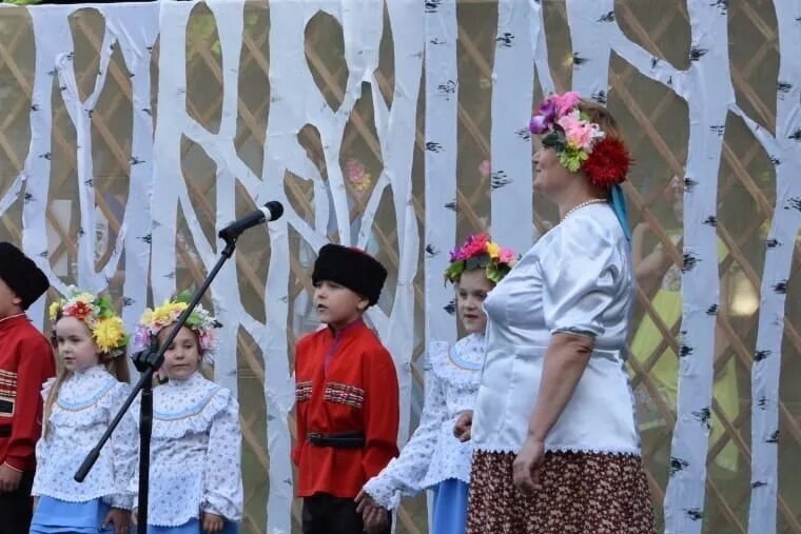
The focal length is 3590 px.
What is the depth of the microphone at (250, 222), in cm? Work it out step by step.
Opposite edges: (221, 239), (282, 204)
Actual size parallel to the image plane ≈ 15.8 cm
Apparent size = √((282 − 221)² + (239 − 204)²) = 70 px
Distance from the camera = focal length × actual size ÷ apparent size = 3590 × 15.8 ÷ 70 = 810.3 cm
